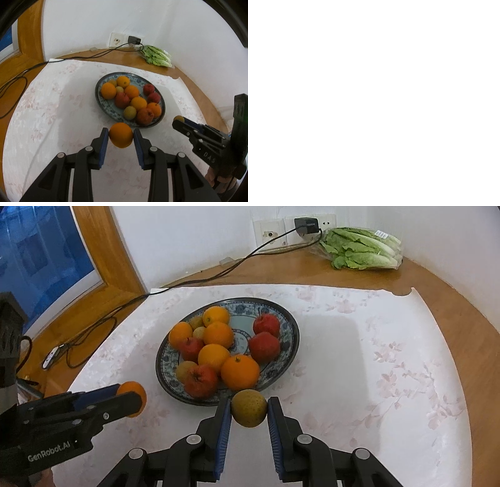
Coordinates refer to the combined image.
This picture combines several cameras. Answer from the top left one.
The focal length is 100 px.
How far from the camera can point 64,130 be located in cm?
14.7

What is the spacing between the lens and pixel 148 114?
164 mm

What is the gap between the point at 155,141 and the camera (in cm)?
17.8

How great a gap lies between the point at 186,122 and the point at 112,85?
0.172 m

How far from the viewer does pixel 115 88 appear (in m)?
0.203

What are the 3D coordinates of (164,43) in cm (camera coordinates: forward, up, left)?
(55.3, 47.7, -33.7)

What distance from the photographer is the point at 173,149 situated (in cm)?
17.3

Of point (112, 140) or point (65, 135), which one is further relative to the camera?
point (65, 135)

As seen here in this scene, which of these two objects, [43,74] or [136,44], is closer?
[43,74]

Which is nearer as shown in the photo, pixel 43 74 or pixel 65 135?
pixel 65 135

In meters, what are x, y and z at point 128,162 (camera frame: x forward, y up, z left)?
(0.142, -0.095, -0.014)

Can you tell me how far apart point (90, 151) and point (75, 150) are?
83mm

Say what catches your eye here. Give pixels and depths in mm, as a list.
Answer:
- blue patterned plate [103, 105]: 188 mm

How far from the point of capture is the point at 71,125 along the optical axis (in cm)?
15.8

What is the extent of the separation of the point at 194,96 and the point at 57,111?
1.795 ft

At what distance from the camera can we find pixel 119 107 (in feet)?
0.644

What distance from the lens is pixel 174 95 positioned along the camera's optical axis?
0.300m
